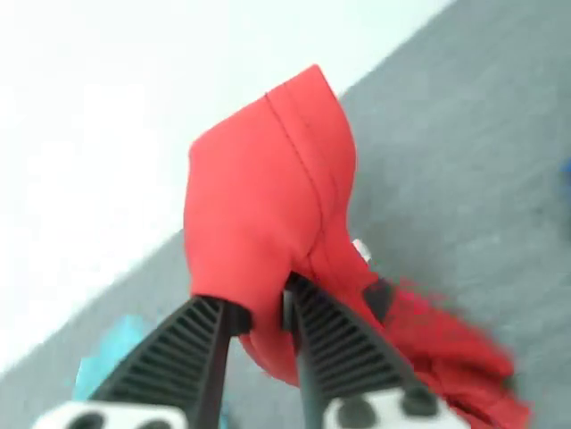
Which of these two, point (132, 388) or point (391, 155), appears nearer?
point (132, 388)

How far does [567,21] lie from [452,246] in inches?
10.21

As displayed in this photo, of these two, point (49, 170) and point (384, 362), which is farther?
point (49, 170)

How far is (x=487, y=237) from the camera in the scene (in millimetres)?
330

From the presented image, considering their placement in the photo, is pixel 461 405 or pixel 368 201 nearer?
pixel 461 405

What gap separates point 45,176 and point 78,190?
0.04 metres

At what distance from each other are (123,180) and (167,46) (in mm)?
153

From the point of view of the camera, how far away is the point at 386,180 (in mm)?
362

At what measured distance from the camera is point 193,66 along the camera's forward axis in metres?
0.43

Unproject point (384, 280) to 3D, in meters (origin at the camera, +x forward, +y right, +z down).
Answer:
(0.332, 0.088, 0.056)

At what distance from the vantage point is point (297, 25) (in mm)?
436

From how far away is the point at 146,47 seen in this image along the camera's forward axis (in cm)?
42.4

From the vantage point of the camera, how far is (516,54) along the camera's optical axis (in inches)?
15.15

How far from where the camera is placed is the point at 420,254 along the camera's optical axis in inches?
13.17

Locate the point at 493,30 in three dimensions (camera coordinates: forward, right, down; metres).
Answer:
(0.399, 0.213, -0.177)

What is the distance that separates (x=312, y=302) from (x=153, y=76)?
385 millimetres

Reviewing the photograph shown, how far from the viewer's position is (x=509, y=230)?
32.9 centimetres
